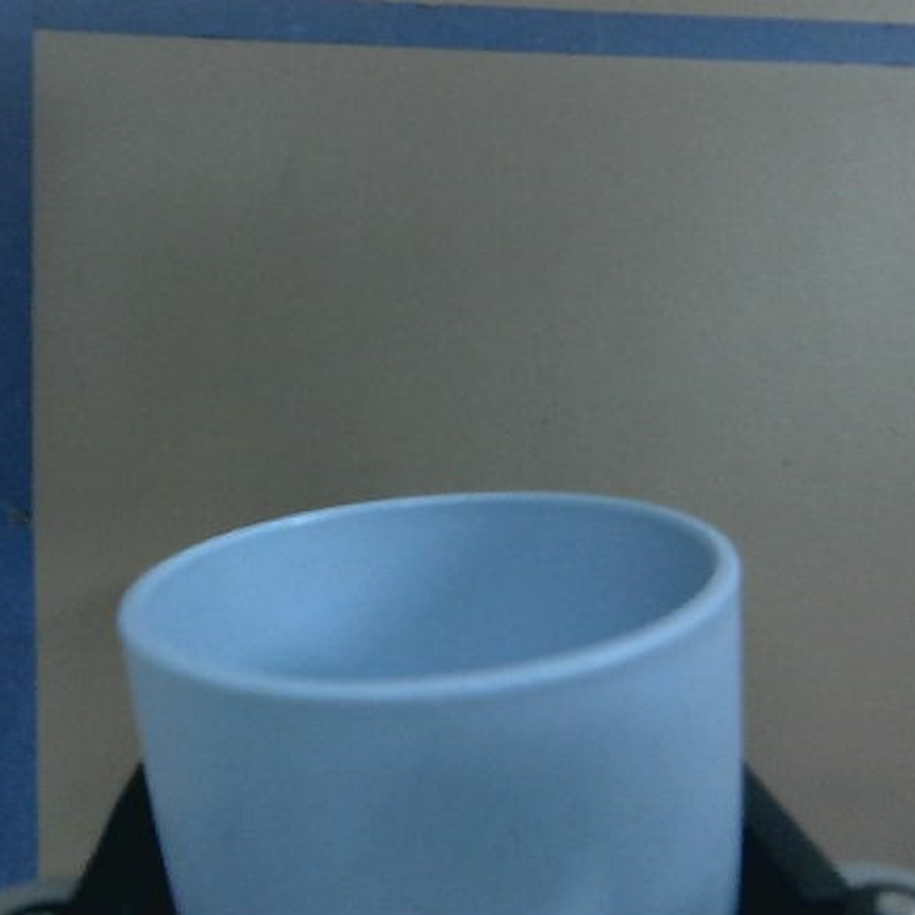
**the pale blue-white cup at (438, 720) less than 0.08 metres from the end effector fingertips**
yes

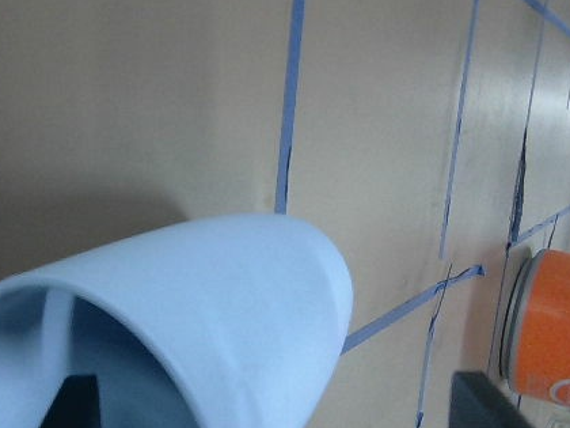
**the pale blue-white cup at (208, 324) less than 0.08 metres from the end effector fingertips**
yes

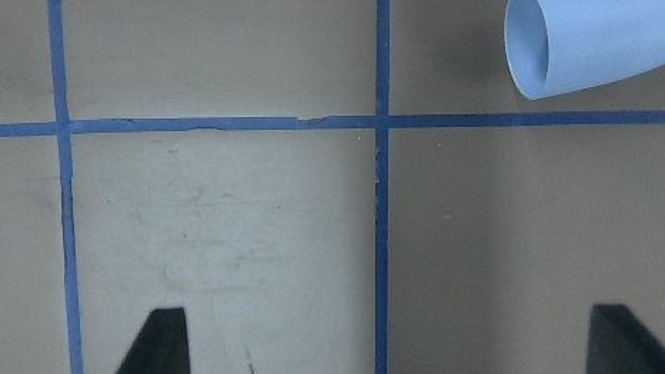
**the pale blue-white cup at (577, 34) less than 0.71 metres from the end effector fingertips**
yes

